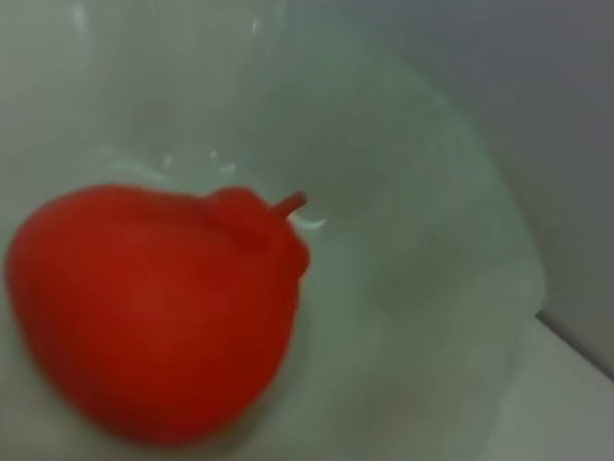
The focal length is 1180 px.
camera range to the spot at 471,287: 38 centimetres
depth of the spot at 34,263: 33 centimetres
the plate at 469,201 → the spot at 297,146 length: 7 centimetres
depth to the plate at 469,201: 39 centimetres
